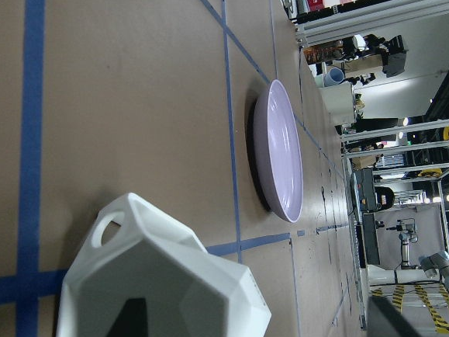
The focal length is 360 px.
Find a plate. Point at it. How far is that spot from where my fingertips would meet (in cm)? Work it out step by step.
Where the fingertips would meet: at (258, 301), depth ≈ 16.0 cm
Plate: at (278, 152), depth ≈ 54.2 cm
Forward = object depth - fingertip depth = 54.2 - 16.0 = 38.2 cm
Right of the fingertips ≈ 5.7 cm
Down from the fingertips ≈ -8.6 cm
Distance = √(forward² + right² + down²) = √(38.2² + 5.7² + (-8.6)²) = 39.6 cm
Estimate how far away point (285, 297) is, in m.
0.510
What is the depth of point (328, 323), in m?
0.838
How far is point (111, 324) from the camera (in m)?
0.150
